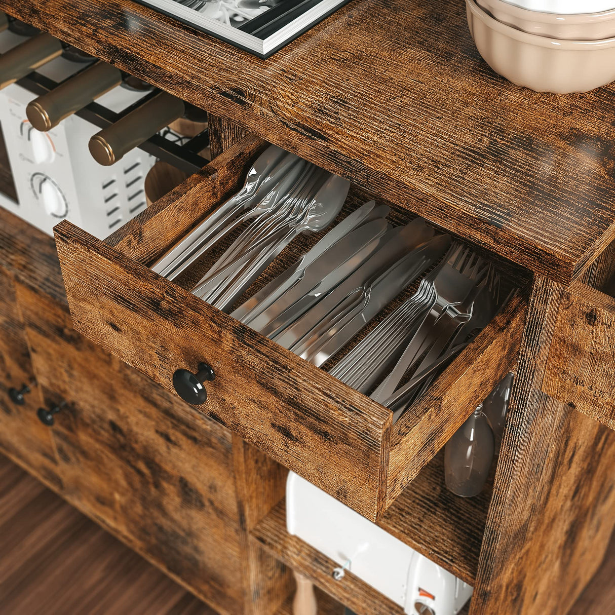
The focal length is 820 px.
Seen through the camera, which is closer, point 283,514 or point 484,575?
point 484,575

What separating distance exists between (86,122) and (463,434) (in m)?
0.55

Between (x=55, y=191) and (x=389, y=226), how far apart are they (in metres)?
0.45

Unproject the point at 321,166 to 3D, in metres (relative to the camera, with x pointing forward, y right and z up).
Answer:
(0.64, 0.01, 0.11)

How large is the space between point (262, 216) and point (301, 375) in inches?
11.1

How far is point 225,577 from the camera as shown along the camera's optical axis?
115cm

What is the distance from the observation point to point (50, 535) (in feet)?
4.59

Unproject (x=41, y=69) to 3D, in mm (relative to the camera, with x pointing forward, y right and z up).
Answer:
(981, -318, 285)

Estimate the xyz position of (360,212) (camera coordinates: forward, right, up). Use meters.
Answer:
(0.81, 0.05, 0.09)

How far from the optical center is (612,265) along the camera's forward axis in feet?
2.39

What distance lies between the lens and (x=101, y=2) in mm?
771

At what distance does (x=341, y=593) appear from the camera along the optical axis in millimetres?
994

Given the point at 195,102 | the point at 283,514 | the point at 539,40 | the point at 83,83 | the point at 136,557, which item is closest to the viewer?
the point at 539,40

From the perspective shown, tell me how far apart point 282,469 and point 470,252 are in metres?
0.43

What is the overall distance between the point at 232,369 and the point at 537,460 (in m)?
0.33

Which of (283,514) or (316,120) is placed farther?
(283,514)

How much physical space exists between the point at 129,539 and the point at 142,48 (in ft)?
2.76

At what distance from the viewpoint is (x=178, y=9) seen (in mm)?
740

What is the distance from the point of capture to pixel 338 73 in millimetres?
680

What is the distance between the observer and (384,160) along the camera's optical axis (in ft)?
1.99

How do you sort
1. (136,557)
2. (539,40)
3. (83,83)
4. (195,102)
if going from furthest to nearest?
(136,557)
(83,83)
(195,102)
(539,40)

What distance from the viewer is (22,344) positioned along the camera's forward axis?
119 centimetres

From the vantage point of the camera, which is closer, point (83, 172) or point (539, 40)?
point (539, 40)
